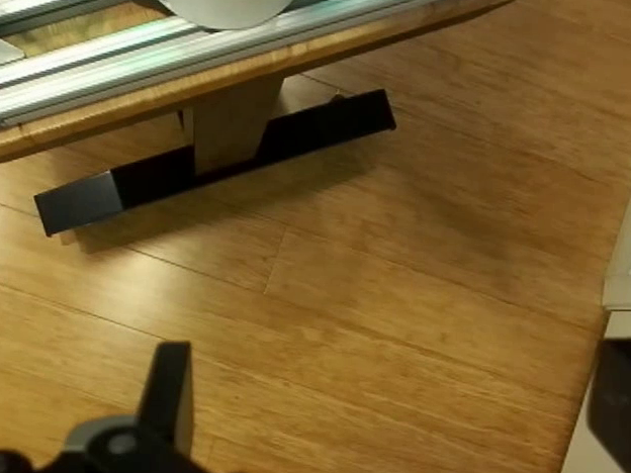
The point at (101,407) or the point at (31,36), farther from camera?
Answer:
point at (101,407)
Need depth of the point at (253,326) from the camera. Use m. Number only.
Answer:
1.27
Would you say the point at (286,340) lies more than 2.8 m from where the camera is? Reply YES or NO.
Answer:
NO
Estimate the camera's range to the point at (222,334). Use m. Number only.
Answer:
1.26
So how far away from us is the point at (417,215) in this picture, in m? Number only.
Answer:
1.33
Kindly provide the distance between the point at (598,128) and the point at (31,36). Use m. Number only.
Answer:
1.12
